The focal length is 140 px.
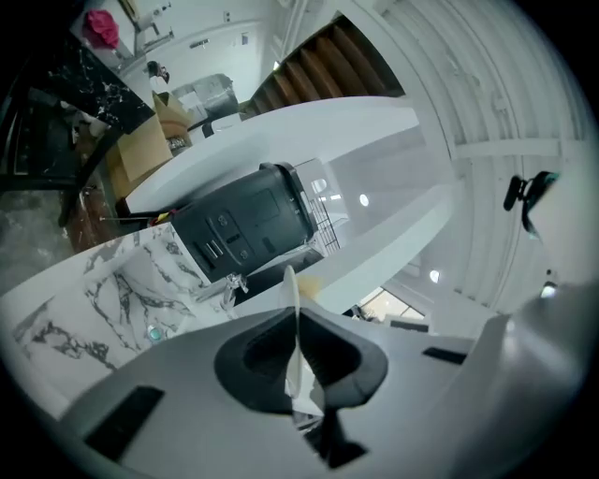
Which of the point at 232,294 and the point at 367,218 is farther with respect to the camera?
the point at 367,218

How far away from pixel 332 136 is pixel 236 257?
1328mm

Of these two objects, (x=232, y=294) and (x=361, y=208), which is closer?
(x=232, y=294)

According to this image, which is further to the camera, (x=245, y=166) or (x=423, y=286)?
(x=423, y=286)

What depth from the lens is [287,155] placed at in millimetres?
1215

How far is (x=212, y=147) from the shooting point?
0.54m

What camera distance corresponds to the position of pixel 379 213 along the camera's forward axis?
4954mm

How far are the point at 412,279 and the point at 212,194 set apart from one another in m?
6.78

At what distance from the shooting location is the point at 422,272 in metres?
4.21

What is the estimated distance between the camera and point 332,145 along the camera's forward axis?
5.066 feet

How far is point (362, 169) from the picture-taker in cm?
465.7

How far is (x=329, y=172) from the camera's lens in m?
5.44

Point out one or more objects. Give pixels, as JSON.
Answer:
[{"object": "plate", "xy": [291, 301]}]

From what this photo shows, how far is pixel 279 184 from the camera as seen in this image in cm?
75.6

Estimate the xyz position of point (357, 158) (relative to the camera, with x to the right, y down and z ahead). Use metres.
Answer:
(2.183, -2.937, 4.537)

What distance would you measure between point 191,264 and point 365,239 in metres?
0.85

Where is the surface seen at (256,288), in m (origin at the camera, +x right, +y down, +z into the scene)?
(-0.319, 0.396, 1.056)

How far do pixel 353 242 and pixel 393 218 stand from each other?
369 mm
